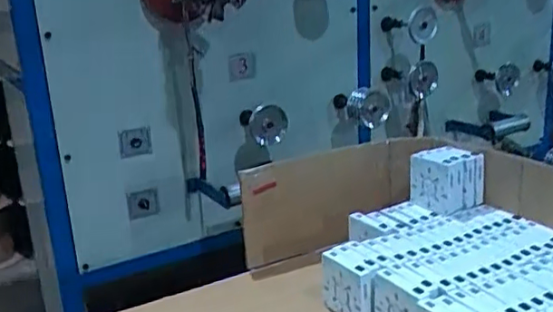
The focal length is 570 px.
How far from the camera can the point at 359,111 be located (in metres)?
1.632

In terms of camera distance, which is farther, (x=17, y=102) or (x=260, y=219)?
(x=17, y=102)

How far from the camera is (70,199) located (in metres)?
2.248

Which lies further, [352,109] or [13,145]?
[13,145]

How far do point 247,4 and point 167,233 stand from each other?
74.0 cm

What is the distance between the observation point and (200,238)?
1679mm

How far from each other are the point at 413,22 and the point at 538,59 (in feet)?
2.481

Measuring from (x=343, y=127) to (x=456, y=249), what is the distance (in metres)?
0.955

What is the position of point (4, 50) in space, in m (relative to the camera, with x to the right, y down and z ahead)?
(-0.945, -0.368, 1.987)

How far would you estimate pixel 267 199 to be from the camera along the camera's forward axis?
3.274 feet

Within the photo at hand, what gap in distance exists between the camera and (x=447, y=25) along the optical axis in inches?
69.43

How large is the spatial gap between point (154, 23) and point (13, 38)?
2.692ft

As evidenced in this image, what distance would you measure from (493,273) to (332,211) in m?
0.373

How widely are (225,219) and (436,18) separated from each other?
2.807ft

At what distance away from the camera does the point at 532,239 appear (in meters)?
0.814

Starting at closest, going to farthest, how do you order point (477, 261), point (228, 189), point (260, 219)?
1. point (477, 261)
2. point (260, 219)
3. point (228, 189)

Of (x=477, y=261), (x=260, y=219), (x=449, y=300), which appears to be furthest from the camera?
(x=260, y=219)

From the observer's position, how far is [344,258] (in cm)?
80.9

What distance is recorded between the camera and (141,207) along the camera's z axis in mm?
1589

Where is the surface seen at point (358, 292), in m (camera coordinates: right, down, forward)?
(0.113, 0.188, 0.786)

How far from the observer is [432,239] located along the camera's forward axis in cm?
83.9

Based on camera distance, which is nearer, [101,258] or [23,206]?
[101,258]

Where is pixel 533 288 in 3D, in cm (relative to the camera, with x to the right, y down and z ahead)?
(31.6, 16.3, 70.1)
